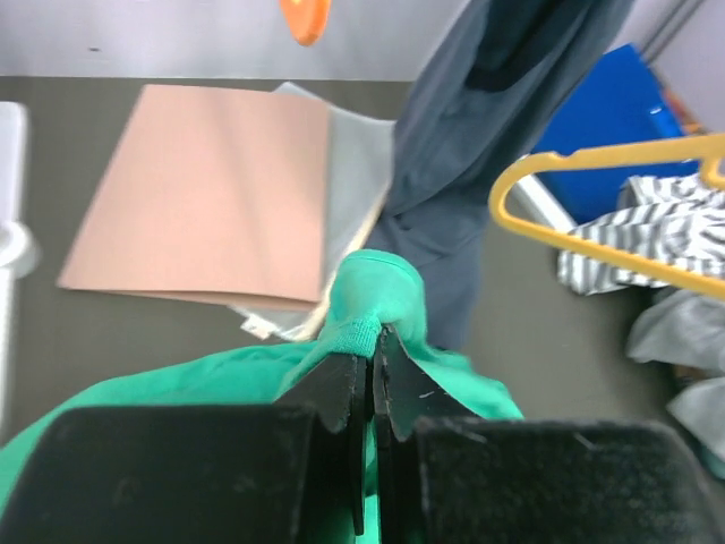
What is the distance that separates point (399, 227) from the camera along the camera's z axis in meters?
0.482

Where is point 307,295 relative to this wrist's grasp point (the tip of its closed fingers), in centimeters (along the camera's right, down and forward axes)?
(-6.0, 0.3, 28.1)

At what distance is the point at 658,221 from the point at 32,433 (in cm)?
62.4

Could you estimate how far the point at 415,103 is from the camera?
0.389m

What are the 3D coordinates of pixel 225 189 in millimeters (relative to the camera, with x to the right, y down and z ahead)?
(-156, -91, 485)

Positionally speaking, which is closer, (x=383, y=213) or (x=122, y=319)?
(x=122, y=319)

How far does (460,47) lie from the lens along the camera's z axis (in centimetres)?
31.4

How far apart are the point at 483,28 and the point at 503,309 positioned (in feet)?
0.995

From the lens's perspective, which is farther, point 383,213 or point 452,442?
point 383,213

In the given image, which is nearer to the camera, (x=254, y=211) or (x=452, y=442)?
(x=452, y=442)

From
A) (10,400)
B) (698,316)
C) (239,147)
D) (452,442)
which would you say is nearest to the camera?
(452,442)

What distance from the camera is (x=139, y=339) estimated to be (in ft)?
1.303

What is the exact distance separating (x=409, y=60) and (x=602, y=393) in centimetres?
52.6

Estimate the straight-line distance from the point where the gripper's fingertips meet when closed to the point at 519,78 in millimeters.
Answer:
257

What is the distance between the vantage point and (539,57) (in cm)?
30.3

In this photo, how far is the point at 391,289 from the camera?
15.1 centimetres

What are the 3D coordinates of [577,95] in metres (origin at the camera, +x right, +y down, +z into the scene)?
(0.318, -0.270, 0.669)

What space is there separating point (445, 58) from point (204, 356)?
32.1 cm

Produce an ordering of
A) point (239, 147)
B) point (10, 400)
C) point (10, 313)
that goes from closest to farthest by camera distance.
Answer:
1. point (10, 400)
2. point (10, 313)
3. point (239, 147)

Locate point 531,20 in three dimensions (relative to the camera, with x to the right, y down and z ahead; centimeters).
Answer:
(11.1, -17.0, 29.6)

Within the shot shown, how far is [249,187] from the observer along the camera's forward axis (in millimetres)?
491

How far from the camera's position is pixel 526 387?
0.461 meters

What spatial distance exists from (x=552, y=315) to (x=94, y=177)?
0.537 metres

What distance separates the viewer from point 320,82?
64.6 centimetres

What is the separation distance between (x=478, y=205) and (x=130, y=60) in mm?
468

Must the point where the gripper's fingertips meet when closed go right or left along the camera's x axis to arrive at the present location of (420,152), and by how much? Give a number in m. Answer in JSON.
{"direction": "right", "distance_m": 0.044}

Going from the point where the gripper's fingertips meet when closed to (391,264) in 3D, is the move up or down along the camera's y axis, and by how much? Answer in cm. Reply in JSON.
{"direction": "up", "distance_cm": 2.2}
